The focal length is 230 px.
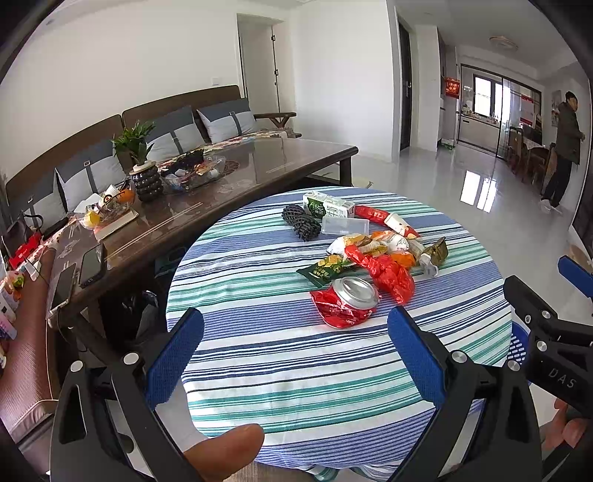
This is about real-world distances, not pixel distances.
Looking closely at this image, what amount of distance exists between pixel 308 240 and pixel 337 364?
0.867ft

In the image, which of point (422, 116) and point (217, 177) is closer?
point (217, 177)

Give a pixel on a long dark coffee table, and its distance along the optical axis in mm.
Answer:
(222, 178), 756 mm

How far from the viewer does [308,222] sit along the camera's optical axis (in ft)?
1.48

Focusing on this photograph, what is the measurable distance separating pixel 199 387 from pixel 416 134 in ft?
13.55

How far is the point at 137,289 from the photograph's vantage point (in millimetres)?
637

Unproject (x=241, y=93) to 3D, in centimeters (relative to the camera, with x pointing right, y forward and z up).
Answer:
(-62.2, 212.1, 178.4)

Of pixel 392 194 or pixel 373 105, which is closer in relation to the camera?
pixel 392 194

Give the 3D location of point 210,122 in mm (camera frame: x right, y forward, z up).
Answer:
(-811, 1814, 1204)

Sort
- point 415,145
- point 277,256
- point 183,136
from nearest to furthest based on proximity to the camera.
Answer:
point 277,256, point 183,136, point 415,145

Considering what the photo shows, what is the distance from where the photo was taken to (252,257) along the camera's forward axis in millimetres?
432

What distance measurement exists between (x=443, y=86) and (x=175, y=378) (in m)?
4.96

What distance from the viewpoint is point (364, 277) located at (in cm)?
36.9

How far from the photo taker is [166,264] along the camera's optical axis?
0.65m

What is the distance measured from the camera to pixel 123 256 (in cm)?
42.1

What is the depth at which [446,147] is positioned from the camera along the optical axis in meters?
3.41

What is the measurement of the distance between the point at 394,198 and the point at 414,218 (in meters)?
0.12

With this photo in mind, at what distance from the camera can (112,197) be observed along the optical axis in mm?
476
